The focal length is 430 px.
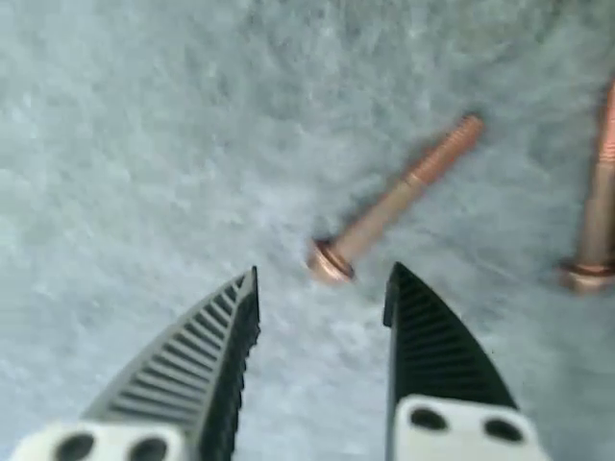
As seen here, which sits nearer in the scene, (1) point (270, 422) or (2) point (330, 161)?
(2) point (330, 161)

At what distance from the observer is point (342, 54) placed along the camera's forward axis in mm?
131

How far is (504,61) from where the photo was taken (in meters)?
0.133

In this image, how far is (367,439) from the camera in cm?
19.9

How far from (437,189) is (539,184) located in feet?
0.113

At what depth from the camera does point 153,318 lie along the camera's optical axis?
0.169 metres

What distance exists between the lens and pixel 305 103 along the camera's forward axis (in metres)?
0.134

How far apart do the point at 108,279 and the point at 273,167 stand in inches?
3.07

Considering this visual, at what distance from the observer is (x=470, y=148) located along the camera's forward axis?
143 mm

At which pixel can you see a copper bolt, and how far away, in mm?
[394,197], 148 mm

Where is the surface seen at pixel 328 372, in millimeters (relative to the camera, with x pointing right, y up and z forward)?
(9, -57, 180)

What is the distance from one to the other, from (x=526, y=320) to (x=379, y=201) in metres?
0.079

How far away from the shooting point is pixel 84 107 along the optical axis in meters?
0.137

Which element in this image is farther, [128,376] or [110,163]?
[110,163]

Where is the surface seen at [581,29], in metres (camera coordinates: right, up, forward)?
(0.083, 0.061, 0.129)

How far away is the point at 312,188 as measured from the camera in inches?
5.74

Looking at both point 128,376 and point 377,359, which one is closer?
point 128,376

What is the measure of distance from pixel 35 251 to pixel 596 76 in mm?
199
